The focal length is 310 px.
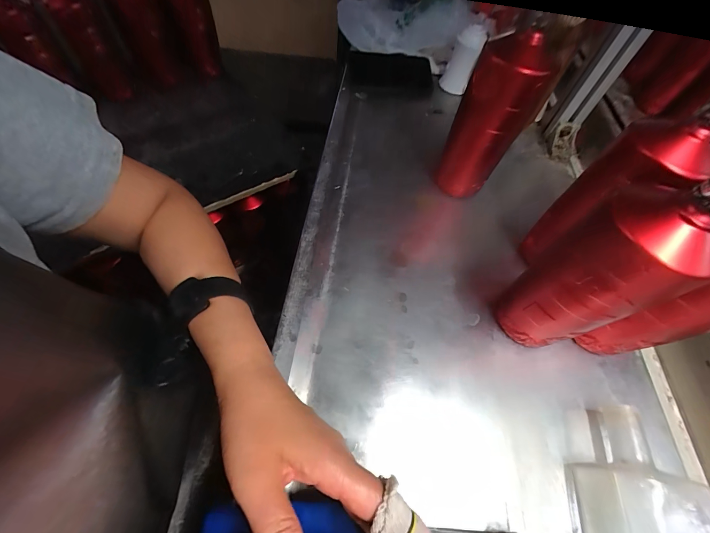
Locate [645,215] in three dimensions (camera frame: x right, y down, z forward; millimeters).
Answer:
(209, -37, 221)

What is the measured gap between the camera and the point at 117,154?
0.757 ft

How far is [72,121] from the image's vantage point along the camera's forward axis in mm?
206

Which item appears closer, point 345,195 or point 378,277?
point 378,277

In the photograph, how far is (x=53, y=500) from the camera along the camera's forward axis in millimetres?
152

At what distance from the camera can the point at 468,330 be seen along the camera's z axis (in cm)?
35.4

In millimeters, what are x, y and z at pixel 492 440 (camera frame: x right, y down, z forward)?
(134, 170, 300)

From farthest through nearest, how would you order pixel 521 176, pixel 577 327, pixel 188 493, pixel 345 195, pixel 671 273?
pixel 521 176, pixel 345 195, pixel 577 327, pixel 188 493, pixel 671 273

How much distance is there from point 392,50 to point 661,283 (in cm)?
73.3

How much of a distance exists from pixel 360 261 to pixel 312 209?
3.88 inches

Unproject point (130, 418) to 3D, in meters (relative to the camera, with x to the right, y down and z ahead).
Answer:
(-0.137, 0.092, 0.186)

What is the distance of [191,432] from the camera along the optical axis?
283 mm

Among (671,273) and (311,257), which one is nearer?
(671,273)

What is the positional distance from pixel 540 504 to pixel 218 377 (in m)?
0.299

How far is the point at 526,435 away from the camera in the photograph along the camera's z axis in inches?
12.09

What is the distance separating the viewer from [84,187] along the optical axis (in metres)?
0.216

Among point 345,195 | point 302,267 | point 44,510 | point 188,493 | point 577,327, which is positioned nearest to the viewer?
point 44,510

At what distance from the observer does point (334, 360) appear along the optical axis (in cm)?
31.5

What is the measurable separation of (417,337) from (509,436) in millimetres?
128

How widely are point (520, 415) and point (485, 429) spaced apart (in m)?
0.044

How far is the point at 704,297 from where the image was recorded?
0.243 meters

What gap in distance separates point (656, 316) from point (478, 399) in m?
0.179

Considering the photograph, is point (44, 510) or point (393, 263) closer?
point (44, 510)
